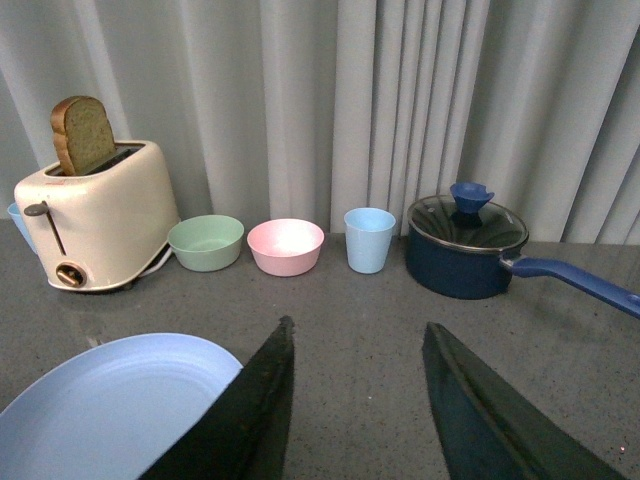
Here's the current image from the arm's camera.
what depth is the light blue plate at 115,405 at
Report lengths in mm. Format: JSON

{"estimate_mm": 385}

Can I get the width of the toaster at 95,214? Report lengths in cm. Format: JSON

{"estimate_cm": 21.7}

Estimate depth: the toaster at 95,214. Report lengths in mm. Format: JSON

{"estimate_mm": 498}

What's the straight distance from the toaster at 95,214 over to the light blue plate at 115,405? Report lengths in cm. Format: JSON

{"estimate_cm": 24.1}

